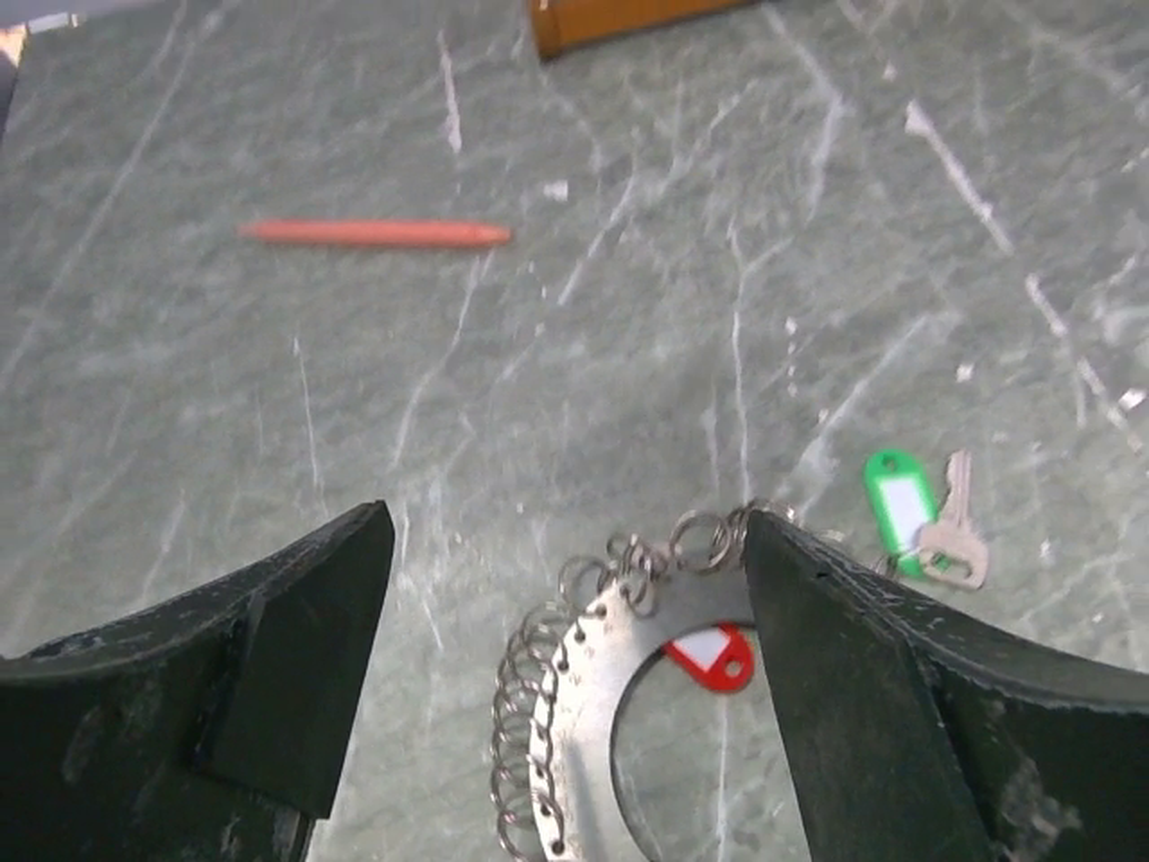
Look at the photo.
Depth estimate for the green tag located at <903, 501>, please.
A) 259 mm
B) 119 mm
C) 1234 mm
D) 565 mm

A) 259 mm

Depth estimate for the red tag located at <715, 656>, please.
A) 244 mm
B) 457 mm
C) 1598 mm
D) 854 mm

A) 244 mm

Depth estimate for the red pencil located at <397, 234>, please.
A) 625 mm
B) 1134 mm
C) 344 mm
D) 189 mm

C) 344 mm

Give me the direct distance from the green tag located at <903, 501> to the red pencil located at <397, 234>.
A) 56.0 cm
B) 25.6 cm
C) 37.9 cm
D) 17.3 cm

B) 25.6 cm

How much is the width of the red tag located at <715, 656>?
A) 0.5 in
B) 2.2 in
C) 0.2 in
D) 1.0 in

D) 1.0 in

